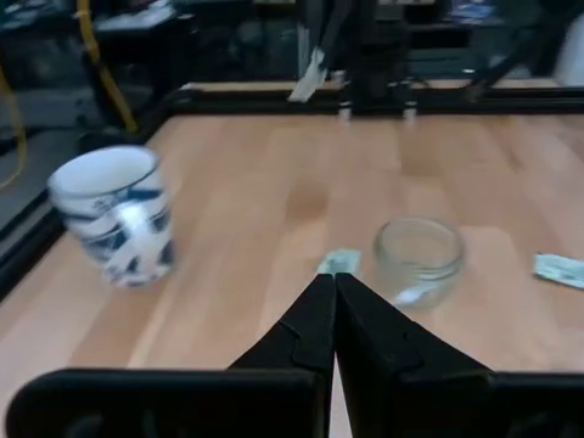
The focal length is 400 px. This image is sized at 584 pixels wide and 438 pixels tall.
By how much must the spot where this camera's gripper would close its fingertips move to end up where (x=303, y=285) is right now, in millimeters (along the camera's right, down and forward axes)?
(-2, 40, 247)

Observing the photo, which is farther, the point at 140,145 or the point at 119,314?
the point at 140,145

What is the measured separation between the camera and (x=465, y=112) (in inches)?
25.54

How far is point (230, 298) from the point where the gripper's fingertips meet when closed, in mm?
252

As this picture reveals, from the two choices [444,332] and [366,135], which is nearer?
[444,332]

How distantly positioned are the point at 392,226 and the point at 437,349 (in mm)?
281

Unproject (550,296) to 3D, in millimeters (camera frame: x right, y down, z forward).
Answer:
(219, 66, 327)

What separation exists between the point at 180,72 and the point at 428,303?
77.27 inches

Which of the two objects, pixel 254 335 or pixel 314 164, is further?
pixel 314 164

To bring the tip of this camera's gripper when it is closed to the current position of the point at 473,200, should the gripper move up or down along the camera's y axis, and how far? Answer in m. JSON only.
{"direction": "up", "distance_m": 0.042}

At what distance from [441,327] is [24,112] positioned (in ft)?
12.642

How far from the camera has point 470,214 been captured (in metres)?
0.427

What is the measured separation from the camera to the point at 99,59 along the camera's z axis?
6.468 ft

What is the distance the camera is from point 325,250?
39.4cm

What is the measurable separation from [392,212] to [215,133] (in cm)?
33.5

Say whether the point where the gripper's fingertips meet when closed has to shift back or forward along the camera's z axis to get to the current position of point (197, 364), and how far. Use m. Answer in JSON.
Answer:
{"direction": "forward", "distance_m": 0.186}

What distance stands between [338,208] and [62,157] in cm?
272.1

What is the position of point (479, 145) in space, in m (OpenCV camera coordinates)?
(0.269, -0.105, 0.558)

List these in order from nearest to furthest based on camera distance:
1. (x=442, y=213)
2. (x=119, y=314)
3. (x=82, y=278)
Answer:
(x=119, y=314), (x=82, y=278), (x=442, y=213)

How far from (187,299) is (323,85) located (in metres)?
0.546

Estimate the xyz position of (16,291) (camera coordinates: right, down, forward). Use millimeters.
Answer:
(-258, 68, 370)

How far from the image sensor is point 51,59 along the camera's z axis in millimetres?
3165

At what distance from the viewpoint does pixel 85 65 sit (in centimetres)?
214.7

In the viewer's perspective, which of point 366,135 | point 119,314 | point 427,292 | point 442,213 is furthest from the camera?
point 366,135

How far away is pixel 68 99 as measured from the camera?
3334mm

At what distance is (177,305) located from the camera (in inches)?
13.55

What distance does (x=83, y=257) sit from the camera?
0.405 meters
